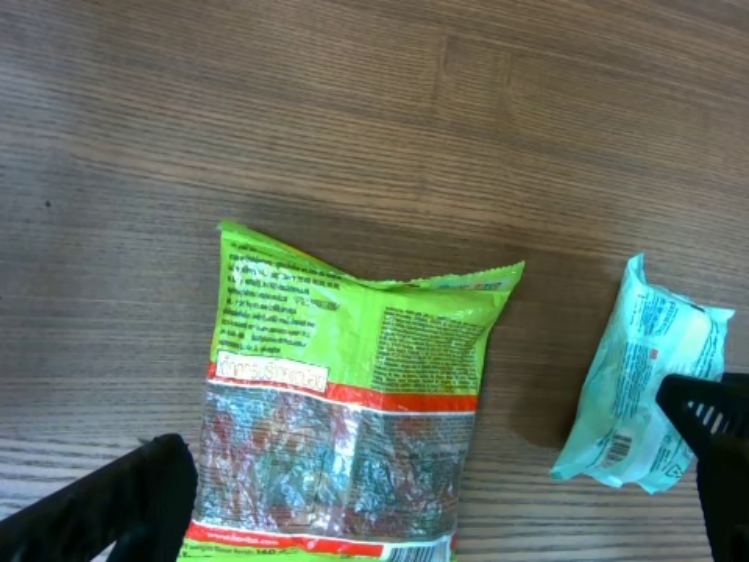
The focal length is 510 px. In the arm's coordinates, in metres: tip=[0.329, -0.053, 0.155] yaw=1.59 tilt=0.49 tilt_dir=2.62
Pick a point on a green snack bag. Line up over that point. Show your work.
Green snack bag: at (345, 361)
Where the gripper would land: (365, 345)
Offset right in the image ≈ -0.009 m
Offset up in the image ≈ -0.007 m
Image right, in the arm's axes = (cos(yaw), sin(yaw)) = (cos(1.59), sin(1.59)) = (-0.019, 1.000)
Image up, in the arm's axes = (-sin(yaw), cos(yaw)) = (-1.000, -0.019)
Move = offset right * image right + offset up * image up = -0.009 * (-0.019, 1.000) + (-0.007) * (-1.000, -0.019) = (0.007, -0.009) m
Target = tip + move = (0.329, -0.053) + (0.007, -0.009) = (0.336, -0.062) m
Length of the move = sqrt(0.007^2 + (-0.009)^2) = 0.011 m
Lined up already (within 0.02 m)? 0.011 < 0.02, so yes
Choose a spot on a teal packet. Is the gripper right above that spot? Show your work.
Teal packet: at (626, 447)
Where the gripper would land: (365, 345)
Offset right in the image ≈ 0.130 m
Offset up in the image ≈ -0.055 m
Image right, in the arm's axes = (cos(yaw), sin(yaw)) = (cos(1.59), sin(1.59)) = (-0.019, 1.000)
Image up, in the arm's axes = (-sin(yaw), cos(yaw)) = (-1.000, -0.019)
Move = offset right * image right + offset up * image up = 0.130 * (-0.019, 1.000) + (-0.055) * (-1.000, -0.019) = (0.053, 0.131) m
Target = tip + move = (0.329, -0.053) + (0.053, 0.131) = (0.382, 0.078) m
Length of the move = sqrt(0.053^2 + 0.131^2) = 0.141 m
Lined up (within 0.02 m)? 0.141 >= 0.02, so no
